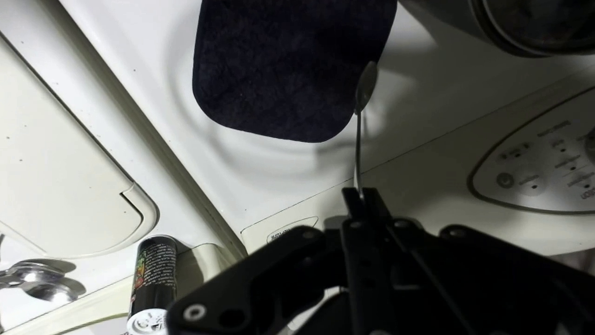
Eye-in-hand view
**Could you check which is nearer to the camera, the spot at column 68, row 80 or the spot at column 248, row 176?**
spot at column 68, row 80

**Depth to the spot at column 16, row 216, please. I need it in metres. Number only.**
0.289

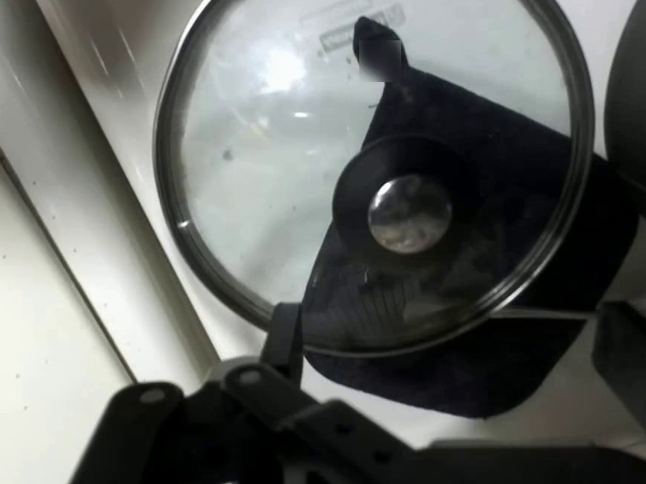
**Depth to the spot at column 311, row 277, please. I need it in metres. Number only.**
0.269

